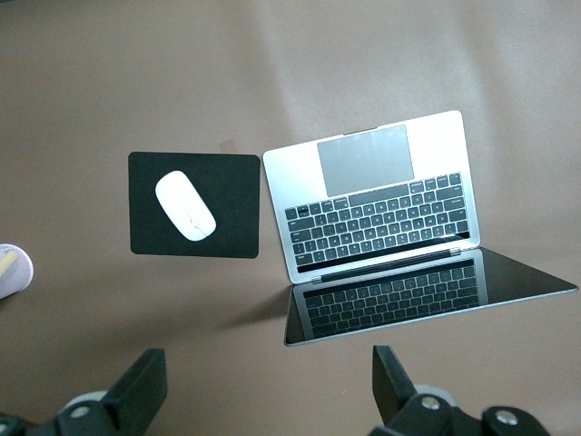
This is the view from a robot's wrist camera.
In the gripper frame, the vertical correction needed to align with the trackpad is 5 in up.
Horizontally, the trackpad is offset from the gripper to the right.
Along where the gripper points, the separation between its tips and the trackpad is 15 in.
